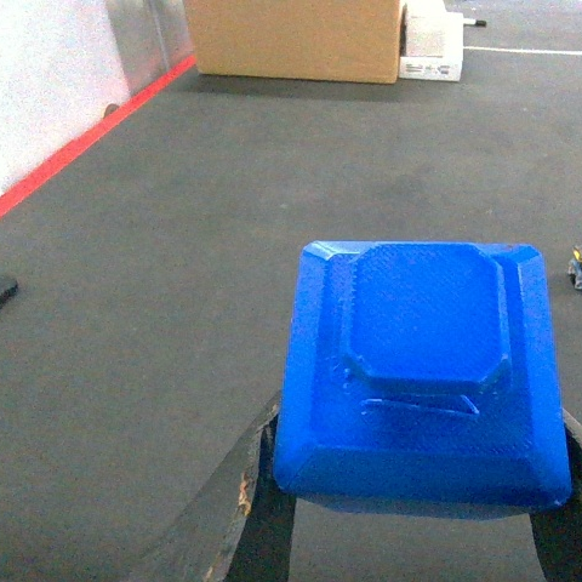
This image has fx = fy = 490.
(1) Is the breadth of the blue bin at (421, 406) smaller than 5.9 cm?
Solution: yep
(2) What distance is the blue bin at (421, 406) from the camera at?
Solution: 7.1 cm from the camera.
